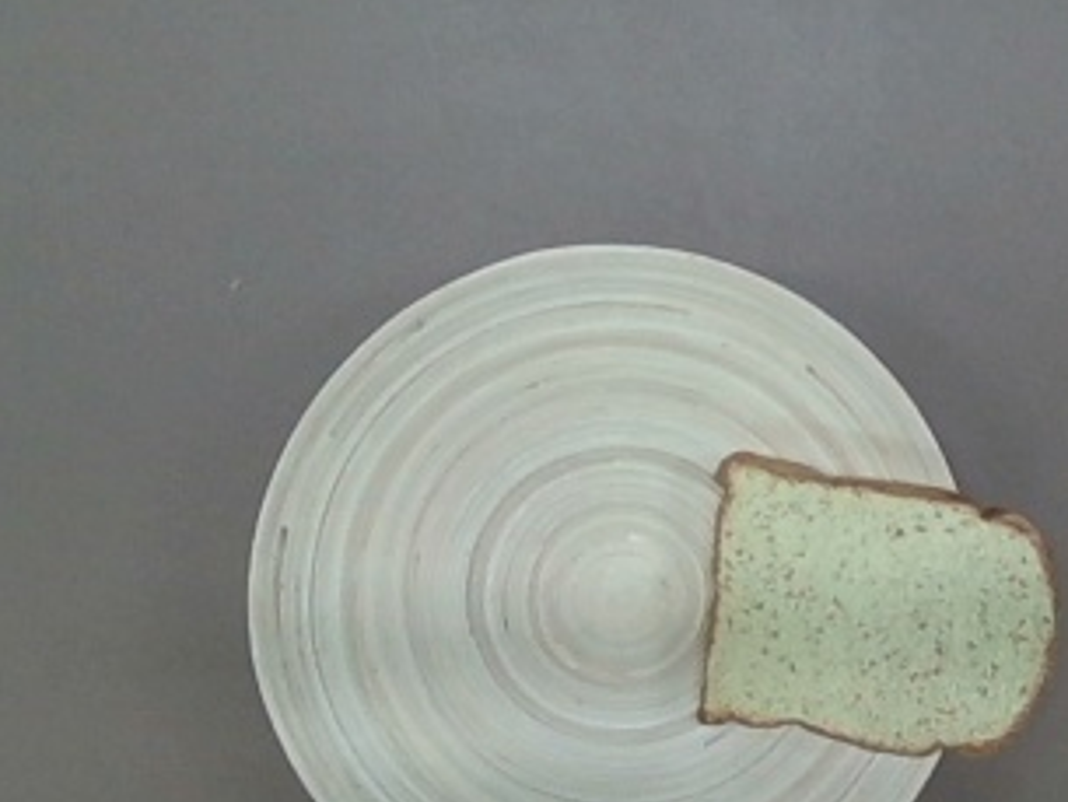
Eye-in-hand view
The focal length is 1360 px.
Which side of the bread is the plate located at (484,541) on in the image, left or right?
left

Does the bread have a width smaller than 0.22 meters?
yep

